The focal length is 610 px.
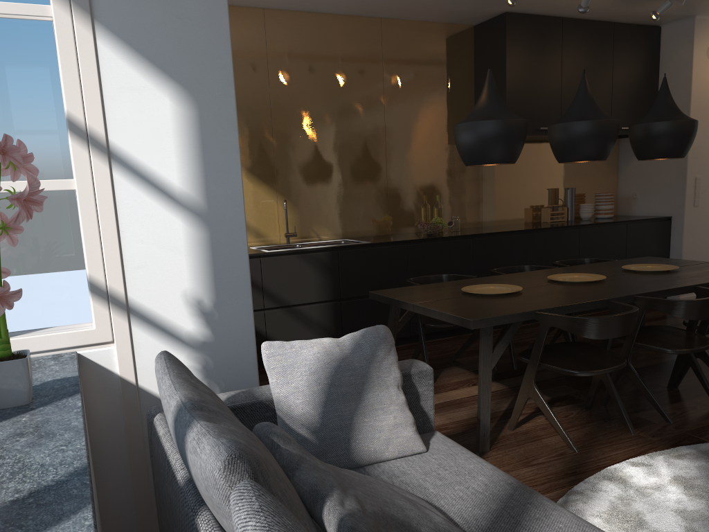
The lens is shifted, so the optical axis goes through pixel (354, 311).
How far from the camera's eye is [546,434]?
3218mm

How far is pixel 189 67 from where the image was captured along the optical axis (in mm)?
2117

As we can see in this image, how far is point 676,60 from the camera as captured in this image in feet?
20.0

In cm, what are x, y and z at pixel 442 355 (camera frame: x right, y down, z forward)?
(69, 34, 484)

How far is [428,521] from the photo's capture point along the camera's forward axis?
1447 mm

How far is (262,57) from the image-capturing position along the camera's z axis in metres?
5.01

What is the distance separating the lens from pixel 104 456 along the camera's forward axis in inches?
86.5

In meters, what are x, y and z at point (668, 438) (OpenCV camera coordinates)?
(1.59, 0.64, 3.10)

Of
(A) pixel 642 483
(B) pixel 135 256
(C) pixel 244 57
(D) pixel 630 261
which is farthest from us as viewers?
(C) pixel 244 57

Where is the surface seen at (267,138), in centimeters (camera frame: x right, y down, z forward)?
(-73, -145, 513)

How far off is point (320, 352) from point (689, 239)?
566 centimetres

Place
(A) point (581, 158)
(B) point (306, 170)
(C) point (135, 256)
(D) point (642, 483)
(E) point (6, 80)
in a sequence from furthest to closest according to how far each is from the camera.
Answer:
(E) point (6, 80) → (B) point (306, 170) → (A) point (581, 158) → (D) point (642, 483) → (C) point (135, 256)

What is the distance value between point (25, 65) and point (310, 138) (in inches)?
671

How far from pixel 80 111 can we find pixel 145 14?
390 mm

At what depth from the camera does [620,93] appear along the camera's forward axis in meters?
6.08

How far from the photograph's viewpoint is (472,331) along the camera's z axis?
5521 mm

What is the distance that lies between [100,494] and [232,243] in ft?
3.37

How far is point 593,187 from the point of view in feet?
22.1

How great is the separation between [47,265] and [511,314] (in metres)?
19.3

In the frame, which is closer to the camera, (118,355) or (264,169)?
(118,355)

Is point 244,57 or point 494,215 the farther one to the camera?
point 494,215

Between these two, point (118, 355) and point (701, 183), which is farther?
point (701, 183)

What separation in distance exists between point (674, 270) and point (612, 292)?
39.3 inches
